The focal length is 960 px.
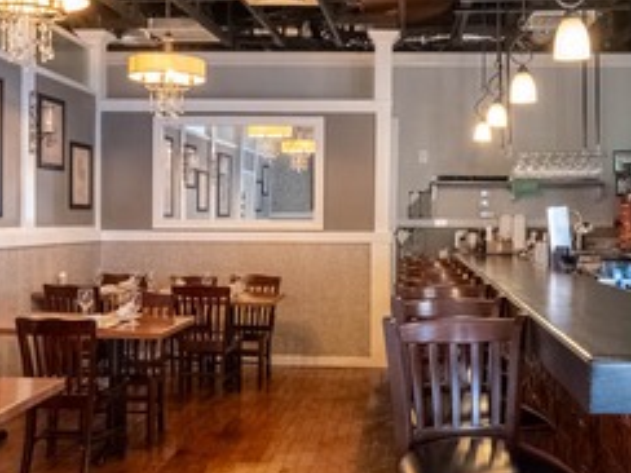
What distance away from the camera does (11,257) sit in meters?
7.43

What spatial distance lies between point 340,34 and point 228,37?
3.63 feet

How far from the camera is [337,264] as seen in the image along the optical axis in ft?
30.7

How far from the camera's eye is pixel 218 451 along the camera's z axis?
6.00 meters

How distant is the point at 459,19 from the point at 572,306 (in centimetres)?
597

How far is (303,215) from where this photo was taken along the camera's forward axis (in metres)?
9.50

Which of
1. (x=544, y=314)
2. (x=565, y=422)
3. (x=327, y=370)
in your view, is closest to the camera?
(x=544, y=314)

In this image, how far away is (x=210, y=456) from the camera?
231 inches

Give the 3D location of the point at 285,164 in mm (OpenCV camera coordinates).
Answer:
(-262, -723, 9608)

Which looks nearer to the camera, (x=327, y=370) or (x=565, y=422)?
(x=565, y=422)

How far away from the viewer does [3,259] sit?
7.30 metres

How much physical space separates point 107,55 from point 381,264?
3402mm

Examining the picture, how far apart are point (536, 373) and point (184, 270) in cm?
586

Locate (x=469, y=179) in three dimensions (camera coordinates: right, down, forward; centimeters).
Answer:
(160, -58, 968)

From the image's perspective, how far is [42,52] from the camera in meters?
4.88

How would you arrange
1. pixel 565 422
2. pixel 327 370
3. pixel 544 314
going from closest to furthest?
pixel 544 314, pixel 565 422, pixel 327 370

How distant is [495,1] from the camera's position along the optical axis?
298 inches

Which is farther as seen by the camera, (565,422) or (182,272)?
(182,272)

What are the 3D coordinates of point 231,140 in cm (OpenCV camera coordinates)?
(-80, -96, 970)

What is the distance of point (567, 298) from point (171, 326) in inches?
126

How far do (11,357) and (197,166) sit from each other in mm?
3117

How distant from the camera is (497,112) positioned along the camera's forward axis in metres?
7.73
